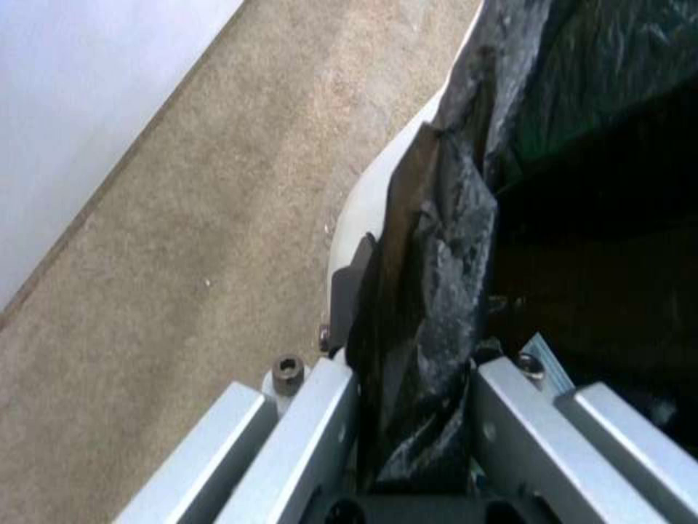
The distance from the surface at (191,261) to the surface at (222,106) is 0.167m.
Measured point to point, the surface at (261,174) and the surface at (188,388) are 0.195m apart.
As for the surface at (191,261) and the surface at (222,106), the farther away is the surface at (222,106).
Out of the surface at (188,388) and the surface at (526,469), the one further from the camera is the surface at (188,388).
Of the surface at (104,82) and the surface at (158,110), the one nearer the lens is the surface at (104,82).
Seen from the camera, the surface at (261,174) lies at a depth of 0.415m.
The straight-line distance between the surface at (104,82) and the surface at (158,110) is 0.085m.
